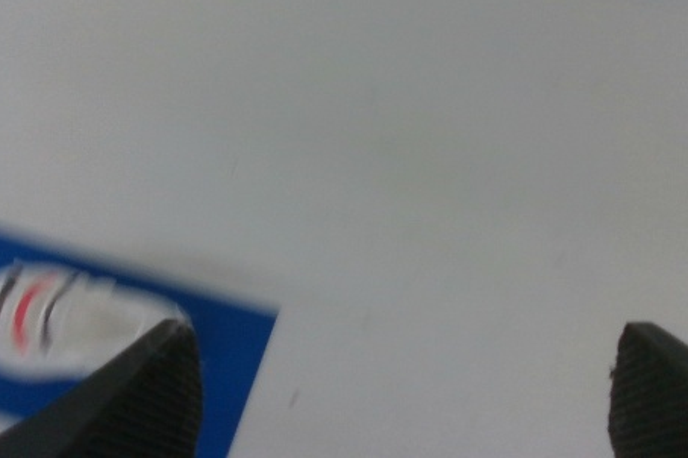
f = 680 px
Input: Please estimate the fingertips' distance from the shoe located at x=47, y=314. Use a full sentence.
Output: The straight-line distance between the gripper tips and the shoe located at x=47, y=314 is 33.9 cm.
